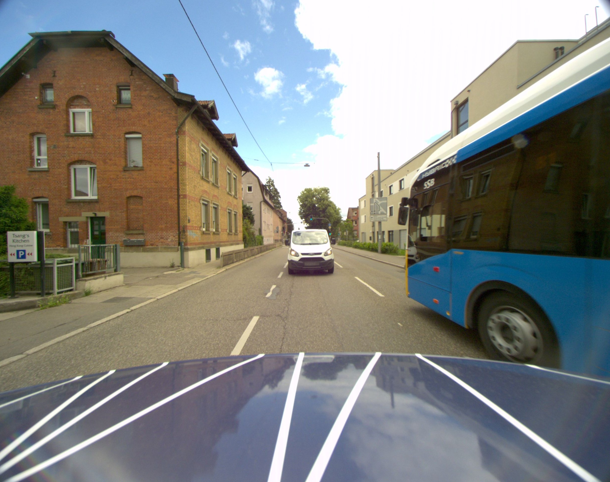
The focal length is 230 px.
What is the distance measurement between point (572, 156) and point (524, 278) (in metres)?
1.25

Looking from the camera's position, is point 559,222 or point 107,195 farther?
point 107,195

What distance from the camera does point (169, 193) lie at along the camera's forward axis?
38.2 ft

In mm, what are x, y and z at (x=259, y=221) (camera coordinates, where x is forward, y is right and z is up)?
(34622, -7063, 2977)

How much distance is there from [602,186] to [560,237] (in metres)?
0.68

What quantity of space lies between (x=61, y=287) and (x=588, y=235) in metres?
9.99

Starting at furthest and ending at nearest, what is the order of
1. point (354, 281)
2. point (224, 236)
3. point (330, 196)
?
point (330, 196) > point (224, 236) > point (354, 281)

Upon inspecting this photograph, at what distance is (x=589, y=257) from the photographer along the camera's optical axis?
2284mm

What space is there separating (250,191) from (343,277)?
101 ft

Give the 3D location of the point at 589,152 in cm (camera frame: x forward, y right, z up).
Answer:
(217, 269, 83)

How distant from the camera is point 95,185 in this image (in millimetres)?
13469

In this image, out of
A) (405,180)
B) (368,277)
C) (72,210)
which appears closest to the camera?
(368,277)

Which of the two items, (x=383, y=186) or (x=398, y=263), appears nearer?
(x=398, y=263)

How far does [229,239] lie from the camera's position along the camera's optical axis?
731 inches

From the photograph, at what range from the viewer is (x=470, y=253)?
3.64 meters

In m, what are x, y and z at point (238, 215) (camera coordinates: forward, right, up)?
(21.04, -6.26, 2.36)

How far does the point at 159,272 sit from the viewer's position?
11.0m

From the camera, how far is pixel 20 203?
24.2 feet

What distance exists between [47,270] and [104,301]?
1432mm

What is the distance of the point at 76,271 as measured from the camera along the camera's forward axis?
615 centimetres

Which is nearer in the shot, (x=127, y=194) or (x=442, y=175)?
(x=442, y=175)

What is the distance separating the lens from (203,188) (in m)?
13.7

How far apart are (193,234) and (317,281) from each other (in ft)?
25.8
